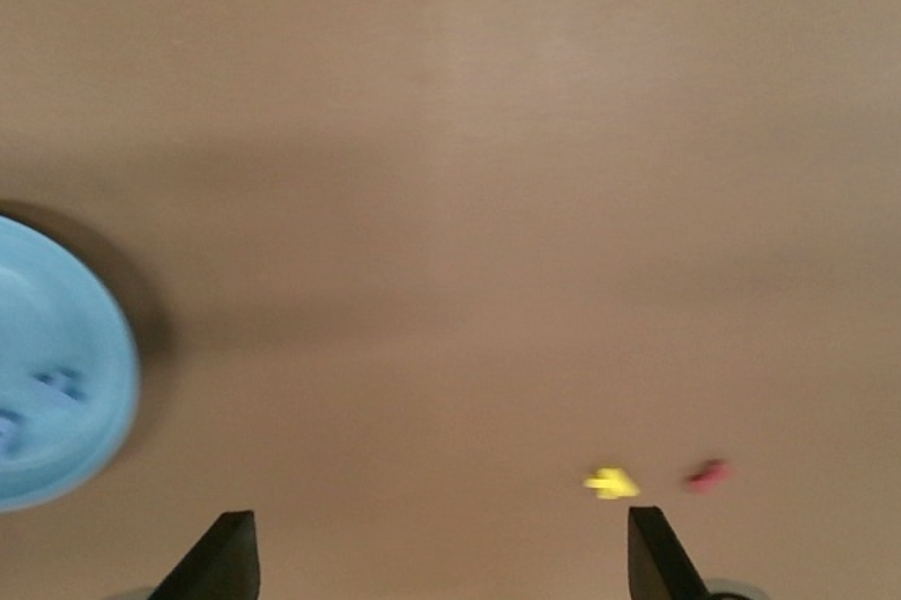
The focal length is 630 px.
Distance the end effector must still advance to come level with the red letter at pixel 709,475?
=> 34.4 centimeters more.
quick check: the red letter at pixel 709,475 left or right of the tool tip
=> Should be right.
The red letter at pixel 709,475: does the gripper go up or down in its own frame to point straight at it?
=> In the tool frame, the vertical direction toward the red letter at pixel 709,475 is down.
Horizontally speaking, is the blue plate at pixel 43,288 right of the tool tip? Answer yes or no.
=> No.
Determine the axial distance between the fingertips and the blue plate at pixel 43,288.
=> Approx. 23.6 centimeters.
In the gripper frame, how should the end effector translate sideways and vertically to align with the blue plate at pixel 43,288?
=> Move the gripper 26.5 centimeters left and 3.4 centimeters up.
